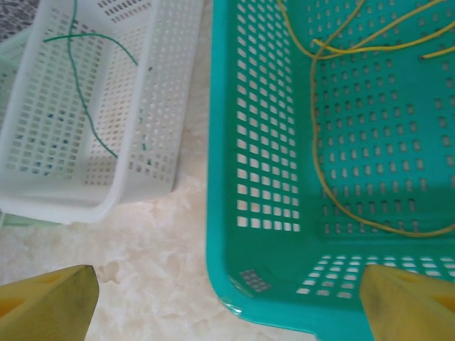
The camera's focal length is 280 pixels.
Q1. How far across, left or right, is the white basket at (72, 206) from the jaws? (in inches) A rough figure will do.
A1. 6in to the left

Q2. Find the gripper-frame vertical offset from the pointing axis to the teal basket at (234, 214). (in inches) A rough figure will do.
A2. 1in down

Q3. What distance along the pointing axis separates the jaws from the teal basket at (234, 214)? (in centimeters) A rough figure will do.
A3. 8cm

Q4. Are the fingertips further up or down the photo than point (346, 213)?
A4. down

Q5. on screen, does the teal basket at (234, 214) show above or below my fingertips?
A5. above

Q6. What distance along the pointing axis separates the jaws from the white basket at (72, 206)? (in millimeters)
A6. 145mm

